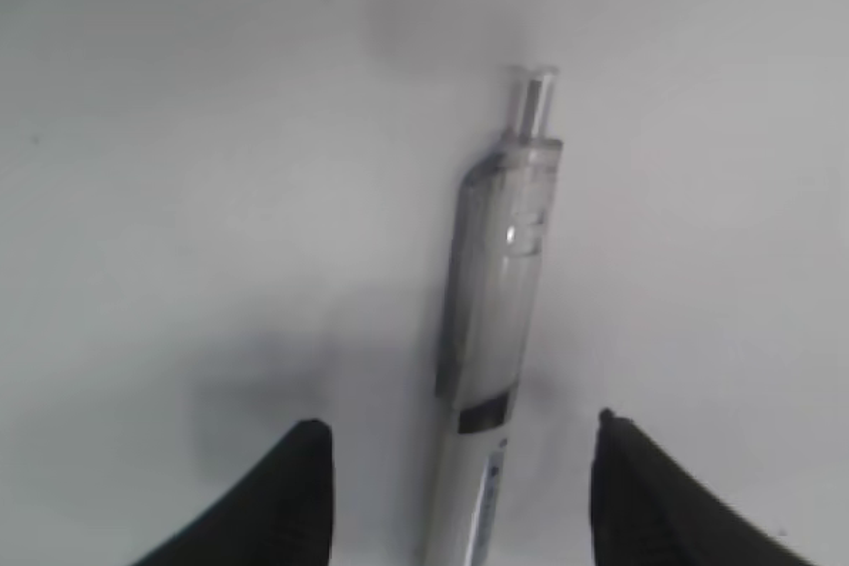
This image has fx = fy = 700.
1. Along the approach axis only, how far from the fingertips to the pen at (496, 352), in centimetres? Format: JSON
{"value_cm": 0.6}
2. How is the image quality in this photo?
Blurry and dim, with soft shadows
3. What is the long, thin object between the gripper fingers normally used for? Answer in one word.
Writing
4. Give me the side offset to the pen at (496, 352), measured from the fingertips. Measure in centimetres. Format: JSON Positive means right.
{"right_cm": 0.6}
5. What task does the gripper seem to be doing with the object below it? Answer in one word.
Grasping
